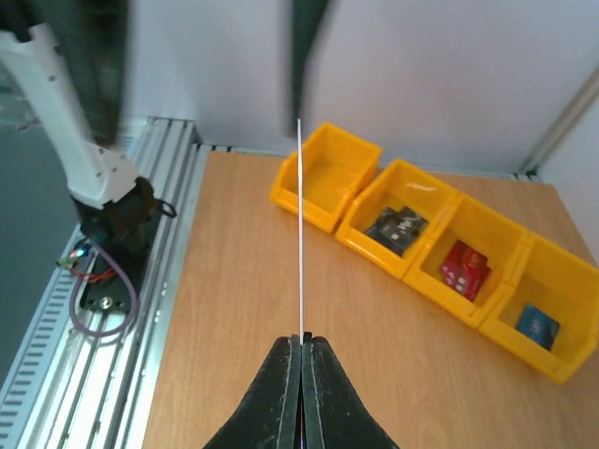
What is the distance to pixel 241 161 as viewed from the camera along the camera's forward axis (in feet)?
2.380

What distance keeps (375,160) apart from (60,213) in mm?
510

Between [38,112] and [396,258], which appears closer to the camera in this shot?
[38,112]

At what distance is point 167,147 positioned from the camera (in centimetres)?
71.9

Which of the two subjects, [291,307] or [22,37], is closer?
[22,37]

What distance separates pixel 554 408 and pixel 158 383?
510 mm

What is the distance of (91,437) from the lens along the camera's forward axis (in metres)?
0.427

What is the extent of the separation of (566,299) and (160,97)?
2.560ft

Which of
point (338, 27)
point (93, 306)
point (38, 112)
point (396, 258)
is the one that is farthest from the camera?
point (338, 27)

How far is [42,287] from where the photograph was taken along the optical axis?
1.715 feet

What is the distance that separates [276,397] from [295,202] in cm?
56.5

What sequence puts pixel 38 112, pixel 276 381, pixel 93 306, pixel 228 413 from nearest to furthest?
pixel 276 381
pixel 38 112
pixel 228 413
pixel 93 306

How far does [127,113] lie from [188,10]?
0.845 feet

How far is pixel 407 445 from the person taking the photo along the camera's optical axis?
460 mm

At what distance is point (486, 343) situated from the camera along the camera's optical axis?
21.77 inches

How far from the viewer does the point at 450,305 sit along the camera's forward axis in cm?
54.8

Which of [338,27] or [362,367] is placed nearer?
[362,367]

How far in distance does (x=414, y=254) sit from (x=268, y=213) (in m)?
0.245

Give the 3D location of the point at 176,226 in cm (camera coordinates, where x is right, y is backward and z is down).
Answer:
(-19.7, -61.8, 0.3)

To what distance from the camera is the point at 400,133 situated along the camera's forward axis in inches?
30.94

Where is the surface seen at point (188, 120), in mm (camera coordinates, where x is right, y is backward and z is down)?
(-221, -770, -207)

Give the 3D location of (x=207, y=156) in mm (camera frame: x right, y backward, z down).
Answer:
(-171, -723, -127)

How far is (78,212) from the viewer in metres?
0.464
